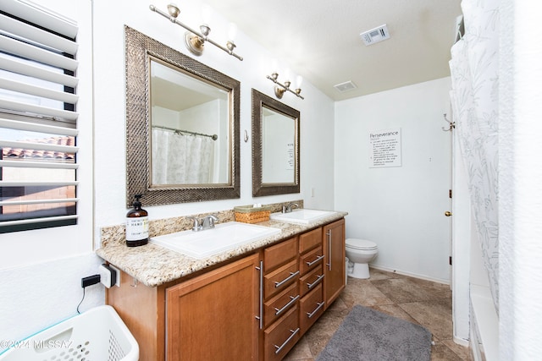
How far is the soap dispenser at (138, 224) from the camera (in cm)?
108.4
